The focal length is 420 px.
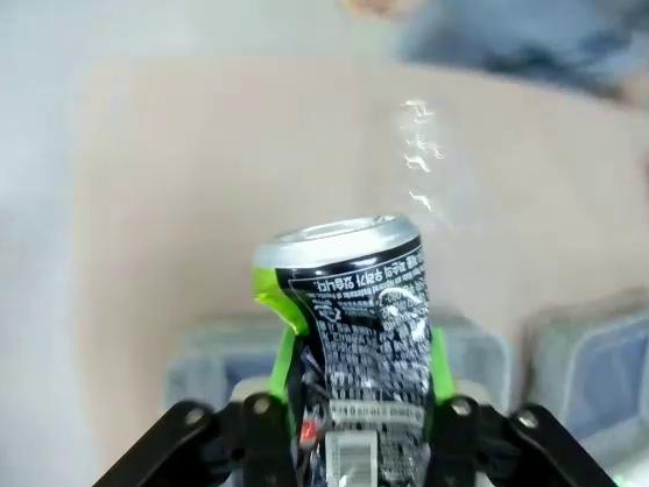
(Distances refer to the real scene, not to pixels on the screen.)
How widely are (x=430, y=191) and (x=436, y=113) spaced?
0.261 feet

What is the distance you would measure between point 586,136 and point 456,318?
0.277 m

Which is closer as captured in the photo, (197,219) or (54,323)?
(197,219)

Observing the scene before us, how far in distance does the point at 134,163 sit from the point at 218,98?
9.7cm

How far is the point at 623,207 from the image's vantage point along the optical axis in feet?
1.473

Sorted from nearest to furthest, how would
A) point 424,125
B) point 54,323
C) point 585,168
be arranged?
point 424,125
point 585,168
point 54,323

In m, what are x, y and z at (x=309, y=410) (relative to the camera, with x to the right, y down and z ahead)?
(-0.005, 0.051, 0.122)

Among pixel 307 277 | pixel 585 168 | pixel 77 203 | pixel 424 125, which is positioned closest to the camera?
pixel 307 277

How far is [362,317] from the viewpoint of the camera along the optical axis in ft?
0.371

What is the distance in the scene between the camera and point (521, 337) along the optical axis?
0.427 meters

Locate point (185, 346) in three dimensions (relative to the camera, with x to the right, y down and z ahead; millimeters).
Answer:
(-127, 94, 366)

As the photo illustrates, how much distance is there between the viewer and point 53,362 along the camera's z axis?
1.046 metres

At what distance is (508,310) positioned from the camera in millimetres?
423

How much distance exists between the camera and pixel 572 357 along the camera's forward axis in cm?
35.1

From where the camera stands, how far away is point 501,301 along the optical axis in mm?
421

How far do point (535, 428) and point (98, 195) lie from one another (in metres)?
0.377

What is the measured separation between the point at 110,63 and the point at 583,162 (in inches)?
20.71

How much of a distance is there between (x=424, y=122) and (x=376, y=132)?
0.168ft

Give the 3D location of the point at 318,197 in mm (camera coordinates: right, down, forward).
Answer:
(-5, -42, 382)

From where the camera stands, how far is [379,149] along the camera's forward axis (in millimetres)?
390

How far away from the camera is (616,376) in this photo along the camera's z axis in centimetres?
45.6

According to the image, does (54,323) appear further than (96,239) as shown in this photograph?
Yes

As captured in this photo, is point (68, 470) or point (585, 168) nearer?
point (585, 168)
